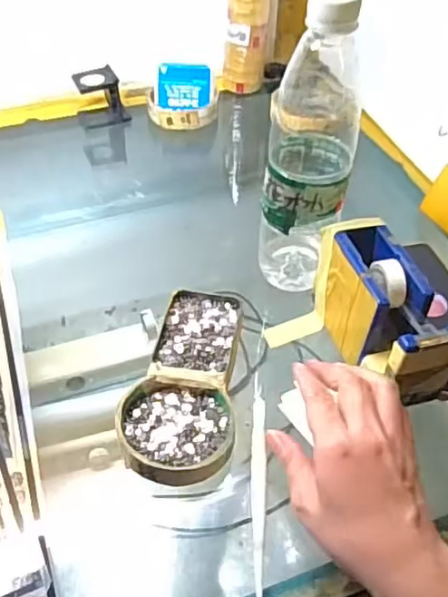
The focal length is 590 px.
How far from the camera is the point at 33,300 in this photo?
778 mm

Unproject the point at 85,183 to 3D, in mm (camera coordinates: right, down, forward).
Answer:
(-196, -153, 870)

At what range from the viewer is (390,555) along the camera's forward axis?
0.986 feet

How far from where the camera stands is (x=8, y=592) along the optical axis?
329 millimetres

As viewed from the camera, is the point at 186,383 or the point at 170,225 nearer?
the point at 186,383

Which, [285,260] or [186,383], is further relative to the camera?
[285,260]

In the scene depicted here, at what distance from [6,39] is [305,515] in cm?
66.0

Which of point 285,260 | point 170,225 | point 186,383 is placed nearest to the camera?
point 186,383

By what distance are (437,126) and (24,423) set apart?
0.500 meters

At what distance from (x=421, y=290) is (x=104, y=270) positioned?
51.0 centimetres

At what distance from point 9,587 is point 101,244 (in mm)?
568

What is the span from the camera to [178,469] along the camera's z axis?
37.9 centimetres

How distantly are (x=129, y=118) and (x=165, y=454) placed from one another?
47.8cm

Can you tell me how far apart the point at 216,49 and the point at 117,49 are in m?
0.120

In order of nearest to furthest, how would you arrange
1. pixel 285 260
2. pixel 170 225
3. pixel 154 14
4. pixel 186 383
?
pixel 186 383 → pixel 285 260 → pixel 154 14 → pixel 170 225

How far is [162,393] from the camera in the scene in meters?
0.432

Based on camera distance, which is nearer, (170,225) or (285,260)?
(285,260)

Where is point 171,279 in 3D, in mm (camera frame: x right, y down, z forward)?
(-72, -18, 830)

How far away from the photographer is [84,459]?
587 mm

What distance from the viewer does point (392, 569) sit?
29.8 cm

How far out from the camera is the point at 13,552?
0.345 m

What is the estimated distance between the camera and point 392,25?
69.3cm

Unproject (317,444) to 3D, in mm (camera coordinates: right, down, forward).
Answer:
(54, 86, 333)
